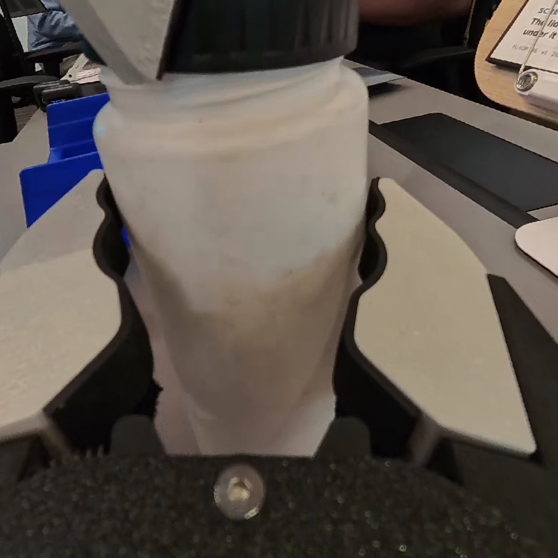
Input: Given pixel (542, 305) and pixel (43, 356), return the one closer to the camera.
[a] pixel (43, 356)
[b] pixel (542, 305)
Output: [a]
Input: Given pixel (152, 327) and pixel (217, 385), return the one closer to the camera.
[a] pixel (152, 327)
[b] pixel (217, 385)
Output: [b]
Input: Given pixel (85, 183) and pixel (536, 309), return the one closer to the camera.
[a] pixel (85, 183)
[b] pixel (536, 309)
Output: [a]
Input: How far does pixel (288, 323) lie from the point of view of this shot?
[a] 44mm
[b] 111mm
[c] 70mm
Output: [b]
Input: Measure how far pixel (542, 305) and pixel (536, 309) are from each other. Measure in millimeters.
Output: 7mm.
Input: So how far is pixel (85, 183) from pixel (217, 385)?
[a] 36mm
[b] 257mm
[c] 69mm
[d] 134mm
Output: [c]
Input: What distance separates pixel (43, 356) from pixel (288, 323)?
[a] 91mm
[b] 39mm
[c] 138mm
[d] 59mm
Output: [d]
